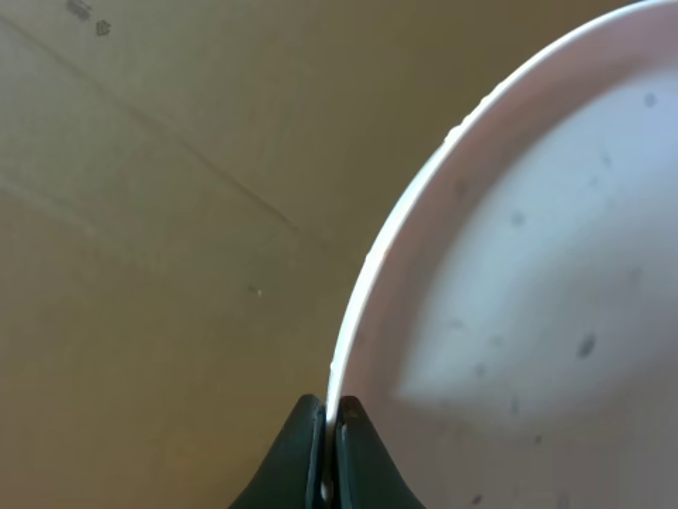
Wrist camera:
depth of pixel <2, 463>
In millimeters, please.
665

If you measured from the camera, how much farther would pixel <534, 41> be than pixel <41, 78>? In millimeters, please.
71

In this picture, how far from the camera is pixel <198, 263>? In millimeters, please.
556

